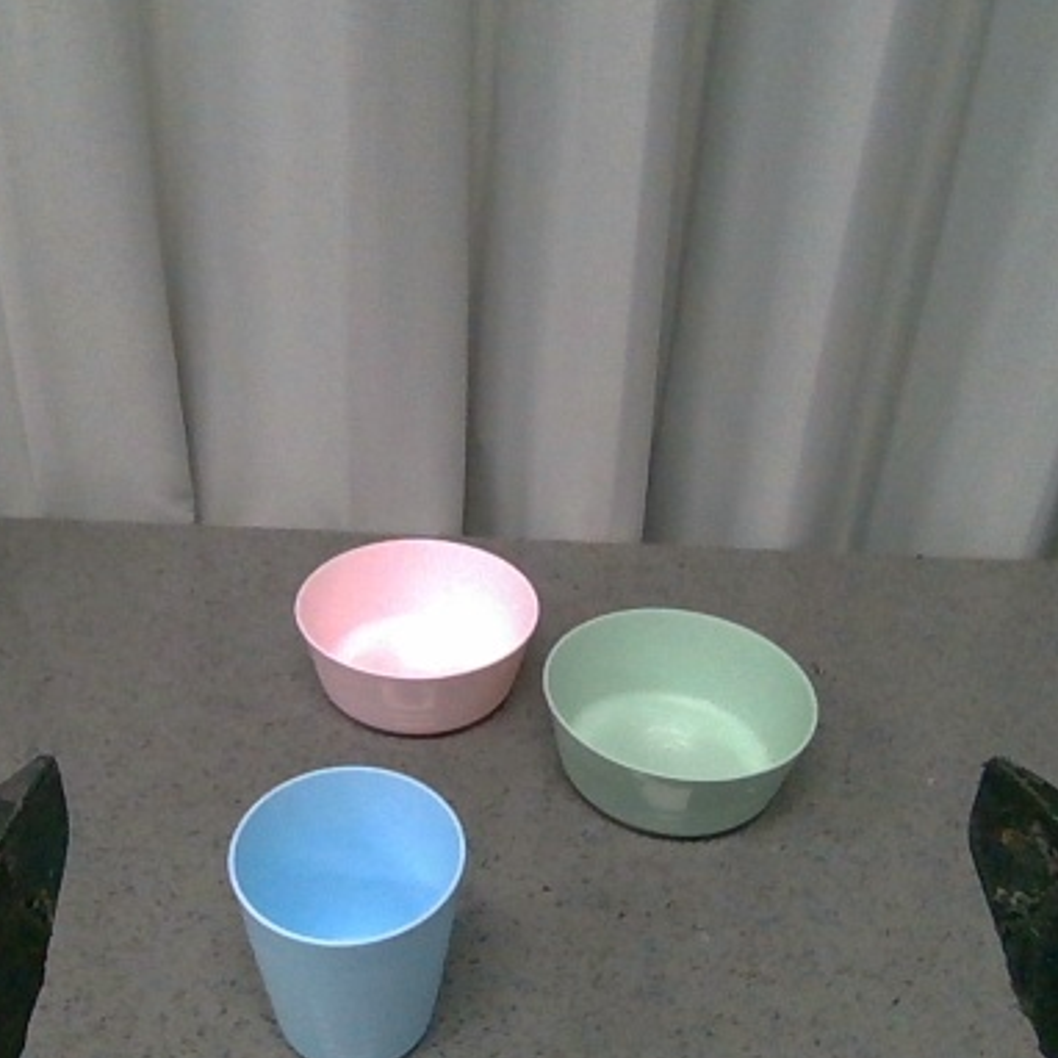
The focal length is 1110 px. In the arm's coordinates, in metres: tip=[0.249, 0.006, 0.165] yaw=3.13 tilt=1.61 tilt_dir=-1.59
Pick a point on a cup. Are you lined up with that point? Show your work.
Cup: at (344, 859)
Where the gripper would land if lowered vertically: below the picture
Error right in the picture: about -0.038 m
Error up in the picture: about 0.229 m
Picture right, in the arm's axes = (cos(yaw), sin(yaw)) = (cos(3.13), sin(3.13)) = (-1.000, 0.012)
Picture up, in the arm's axes = (-sin(yaw), cos(yaw)) = (-0.012, -1.000)
Move = error right * picture right + error up * picture up = -0.038 * (-1.000, 0.012) + 0.229 * (-0.012, -1.000) = (0.035, -0.229) m
Goal = tip + move = (0.249, 0.006) + (0.035, -0.229) = (0.284, -0.223) m
Distance to move = sqrt(0.035^2 + (-0.229)^2) = 0.232 m
Lined up (within 0.02 m)? 0.232 >= 0.02, so no
